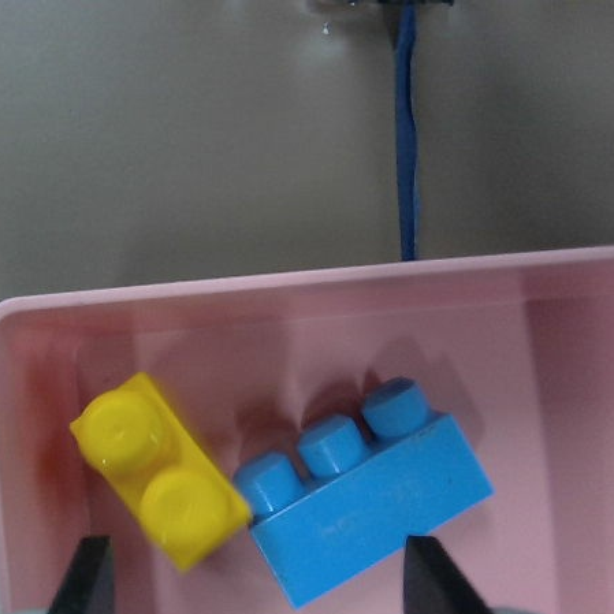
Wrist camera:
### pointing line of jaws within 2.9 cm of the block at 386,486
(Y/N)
N

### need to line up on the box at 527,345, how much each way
Right 13.1 cm, up 3.5 cm

